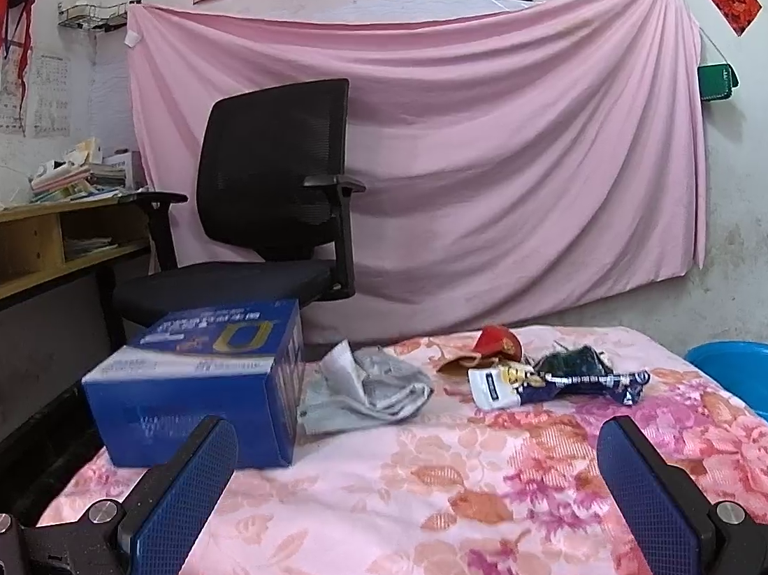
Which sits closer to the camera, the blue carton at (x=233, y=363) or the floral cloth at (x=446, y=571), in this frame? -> The floral cloth
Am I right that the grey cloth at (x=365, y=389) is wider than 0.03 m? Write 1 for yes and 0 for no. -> 1
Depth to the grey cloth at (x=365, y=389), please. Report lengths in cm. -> 31.7 cm
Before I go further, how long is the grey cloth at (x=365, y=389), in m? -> 0.097 m
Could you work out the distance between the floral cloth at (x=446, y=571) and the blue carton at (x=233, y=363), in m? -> 0.180 m
